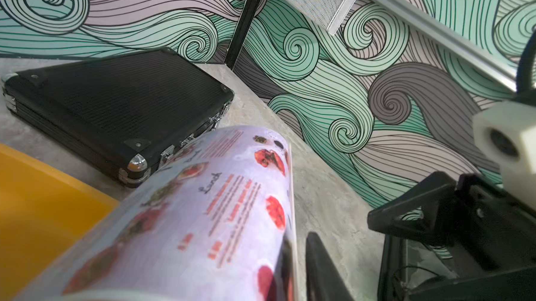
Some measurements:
From the end effector fingertips to the yellow plastic tray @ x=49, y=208 it is 27.5 centimetres.
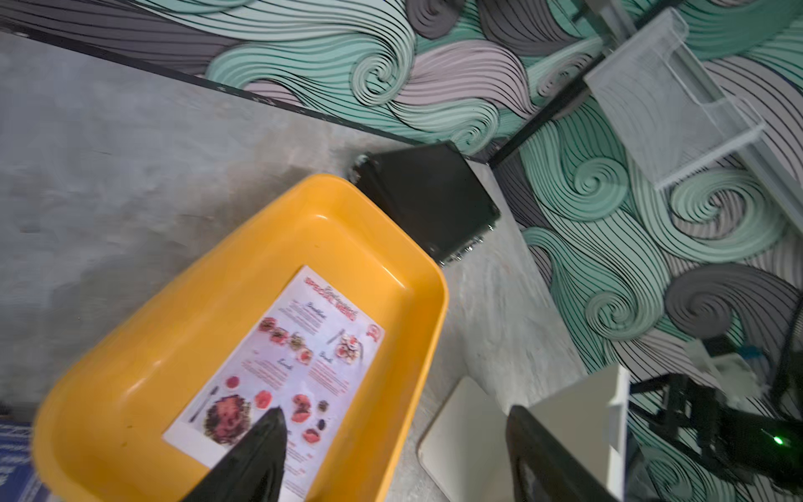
From the end effector fingertips to the yellow plastic tray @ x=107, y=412 it is 27.9 centimetres.
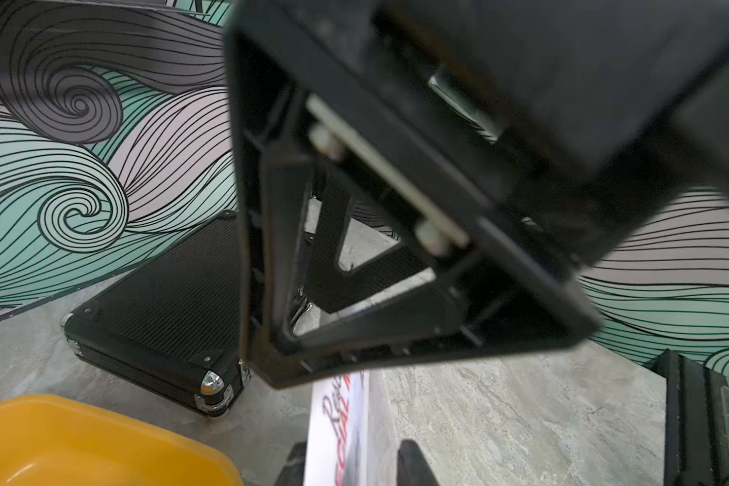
From the end effector fingertips to the yellow plastic tray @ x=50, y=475 it is 36.4 centimetres.
